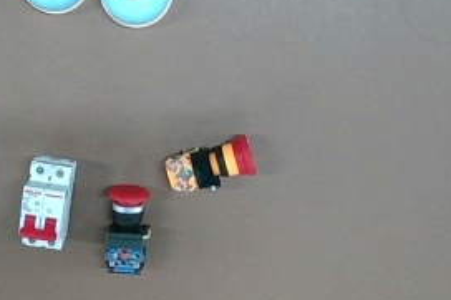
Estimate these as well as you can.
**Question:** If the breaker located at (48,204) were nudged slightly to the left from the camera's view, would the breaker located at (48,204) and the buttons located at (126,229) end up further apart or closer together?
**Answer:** Further apart.

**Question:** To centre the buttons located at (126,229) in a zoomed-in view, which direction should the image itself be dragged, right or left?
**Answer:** Right.

